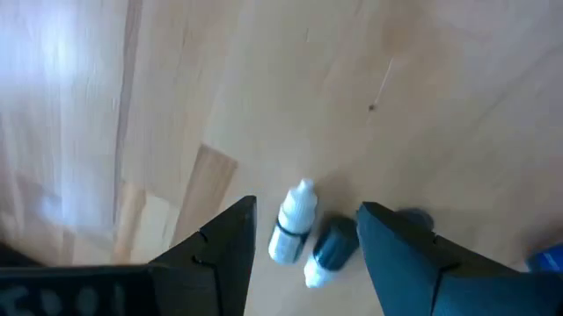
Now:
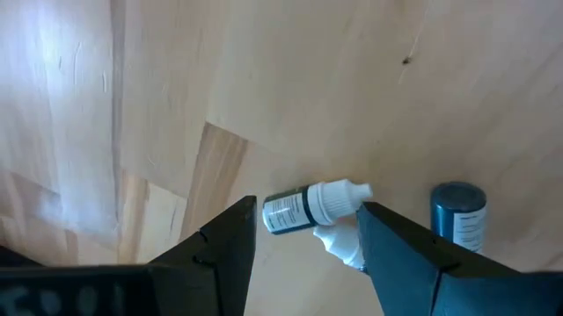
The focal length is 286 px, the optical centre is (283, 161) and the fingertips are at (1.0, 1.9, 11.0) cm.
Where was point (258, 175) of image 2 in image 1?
[243, 189]
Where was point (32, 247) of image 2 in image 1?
[29, 247]
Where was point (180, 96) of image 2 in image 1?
[180, 120]
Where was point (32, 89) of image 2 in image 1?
[45, 94]
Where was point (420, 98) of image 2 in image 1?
[382, 138]
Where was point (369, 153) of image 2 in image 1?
[336, 178]
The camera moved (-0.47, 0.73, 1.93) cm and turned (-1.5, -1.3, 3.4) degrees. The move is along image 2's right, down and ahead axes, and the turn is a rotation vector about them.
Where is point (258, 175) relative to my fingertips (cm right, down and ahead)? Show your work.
Same point in image 1: (243, 189)
Lens distortion: small
Corrected for the turn = (243, 189) rotated by (1.5, 1.3, -3.4) degrees = (251, 184)
Disparity in y = 184 - 175 = 9 px, too small to triangulate
Depth by eye ≈ 13.9 cm
Right of the camera = (x - centre x) × depth / focal length = (258 - 283) × 13.9 / 286 = -1.2 cm
Down from the camera = (y - centre y) × depth / focal length = (175 - 161) × 13.9 / 286 = 0.7 cm
From the fingertips = (right, down, depth) - fingertips = (-1.2, 0.7, 13.9) - (1.0, 1.9, 11.0) = (-2.2, -1.2, 2.9) cm
Would closing now pinch that exact spot? no
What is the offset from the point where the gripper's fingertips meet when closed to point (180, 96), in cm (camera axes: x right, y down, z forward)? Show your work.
Same point in image 1: (180, 120)
Lens distortion: small
Corrected for the turn = (180, 120) rotated by (1.5, 1.3, -3.4) degrees = (184, 119)
Disparity in y = 119 - 96 = 23 px
Pixels from centre = 119 - 161 = -42 px
Depth = (focal length × move down - pixels from centre × move ahead) / disparity = (286 × 0.73 - (-42) × 1.93) / 23 = (208.78 - (-81.06)) / 23 = 289.84 / 23 = 12.6 cm
Right of the camera = (x - centre x) × depth / focal length = (180 - 283) × 12.6 / 286 = -4.5 cm
Down from the camera = (y - centre y) × depth / focal length = (96 - 161) × 12.6 / 286 = -2.9 cm
From the fingertips = (right, down, depth) - fingertips = (-4.5, -2.9, 12.6) - (1.0, 1.9, 11.0) = (-5.5, -4.8, 1.6) cm
Would closing now pinch that exact spot? no
